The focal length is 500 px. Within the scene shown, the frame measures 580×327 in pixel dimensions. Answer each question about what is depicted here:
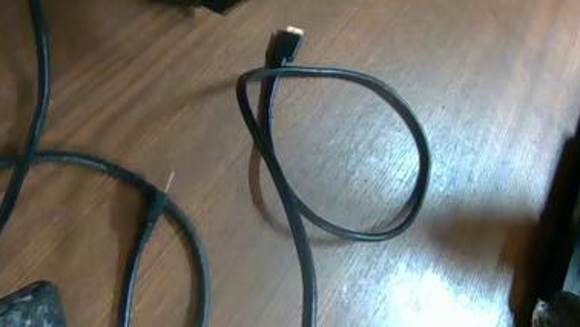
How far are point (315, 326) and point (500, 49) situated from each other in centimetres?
31.3

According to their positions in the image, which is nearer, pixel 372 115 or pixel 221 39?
pixel 221 39

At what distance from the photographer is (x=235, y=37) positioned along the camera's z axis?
0.34 metres

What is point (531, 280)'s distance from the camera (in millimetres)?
395

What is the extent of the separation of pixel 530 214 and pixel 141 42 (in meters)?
0.34

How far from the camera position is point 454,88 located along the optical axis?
416mm

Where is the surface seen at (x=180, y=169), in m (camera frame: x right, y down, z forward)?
(-0.064, 0.003, 0.299)

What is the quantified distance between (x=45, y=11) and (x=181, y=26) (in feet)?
0.26

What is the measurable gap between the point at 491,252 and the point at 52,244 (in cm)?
30.5

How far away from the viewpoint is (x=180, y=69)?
1.034 feet

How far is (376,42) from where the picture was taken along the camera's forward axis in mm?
392

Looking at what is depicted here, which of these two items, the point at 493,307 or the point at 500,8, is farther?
the point at 500,8

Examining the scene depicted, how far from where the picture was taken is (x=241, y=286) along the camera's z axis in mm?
296

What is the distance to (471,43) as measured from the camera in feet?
1.45

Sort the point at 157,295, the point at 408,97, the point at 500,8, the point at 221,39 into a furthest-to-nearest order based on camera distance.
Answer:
1. the point at 500,8
2. the point at 408,97
3. the point at 221,39
4. the point at 157,295

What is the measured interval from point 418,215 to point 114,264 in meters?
0.21

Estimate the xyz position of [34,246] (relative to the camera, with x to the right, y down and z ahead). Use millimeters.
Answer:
(-128, 41, 258)

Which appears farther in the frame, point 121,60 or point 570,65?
point 570,65

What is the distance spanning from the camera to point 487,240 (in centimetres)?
38.6

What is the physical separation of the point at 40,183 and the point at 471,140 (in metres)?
0.32

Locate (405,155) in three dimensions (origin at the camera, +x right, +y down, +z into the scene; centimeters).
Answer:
(8.8, -0.6, 37.4)

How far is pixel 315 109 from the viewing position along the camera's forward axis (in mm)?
350

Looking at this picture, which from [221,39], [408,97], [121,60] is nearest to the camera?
[121,60]
